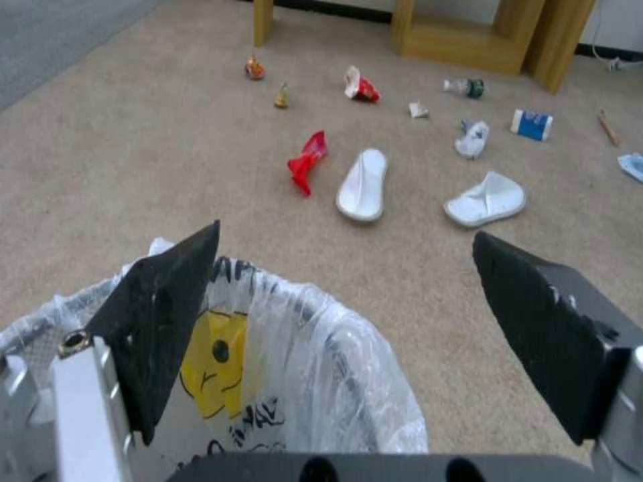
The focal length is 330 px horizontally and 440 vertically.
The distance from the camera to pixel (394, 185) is 84.0 cm.
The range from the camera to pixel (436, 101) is 121.3 cm.
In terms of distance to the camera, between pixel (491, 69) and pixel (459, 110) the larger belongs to pixel (491, 69).
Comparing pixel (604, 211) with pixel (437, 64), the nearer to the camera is pixel (604, 211).
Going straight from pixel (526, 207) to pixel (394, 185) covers 34.8 cm.
